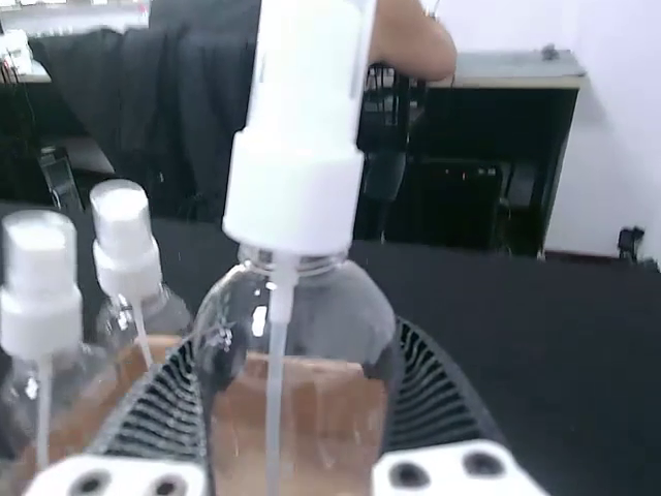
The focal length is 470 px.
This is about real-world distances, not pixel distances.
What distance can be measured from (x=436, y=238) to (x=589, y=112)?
0.657 metres

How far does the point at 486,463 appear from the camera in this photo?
7.7 centimetres

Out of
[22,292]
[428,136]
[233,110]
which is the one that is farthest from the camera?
[428,136]

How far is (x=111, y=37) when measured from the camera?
575 mm

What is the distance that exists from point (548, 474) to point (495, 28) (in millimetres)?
1712

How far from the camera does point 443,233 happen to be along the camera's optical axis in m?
1.806

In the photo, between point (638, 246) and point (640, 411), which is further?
point (638, 246)

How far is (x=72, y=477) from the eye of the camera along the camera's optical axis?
0.073 m

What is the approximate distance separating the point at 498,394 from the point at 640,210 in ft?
5.620

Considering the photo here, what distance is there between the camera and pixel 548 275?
0.347m

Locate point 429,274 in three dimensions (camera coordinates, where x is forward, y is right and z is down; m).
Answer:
(0.357, 0.079, 0.025)

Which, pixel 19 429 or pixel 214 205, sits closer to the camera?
pixel 19 429

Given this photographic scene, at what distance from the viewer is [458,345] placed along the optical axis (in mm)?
289

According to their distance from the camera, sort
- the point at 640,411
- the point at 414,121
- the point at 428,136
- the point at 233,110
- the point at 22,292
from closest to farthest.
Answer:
the point at 22,292 < the point at 640,411 < the point at 233,110 < the point at 414,121 < the point at 428,136

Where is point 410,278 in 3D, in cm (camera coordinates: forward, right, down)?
(35.5, 6.4, 2.8)

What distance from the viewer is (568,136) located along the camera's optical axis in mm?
1566

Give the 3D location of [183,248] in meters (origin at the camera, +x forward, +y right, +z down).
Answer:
(0.408, -0.123, 0.006)

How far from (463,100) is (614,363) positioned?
154.2 cm

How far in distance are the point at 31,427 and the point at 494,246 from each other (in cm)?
179.6

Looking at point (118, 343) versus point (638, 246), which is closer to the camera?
point (118, 343)

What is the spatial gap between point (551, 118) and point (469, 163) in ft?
0.990

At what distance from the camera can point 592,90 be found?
4.934 feet

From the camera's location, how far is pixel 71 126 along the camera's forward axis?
193.5 centimetres
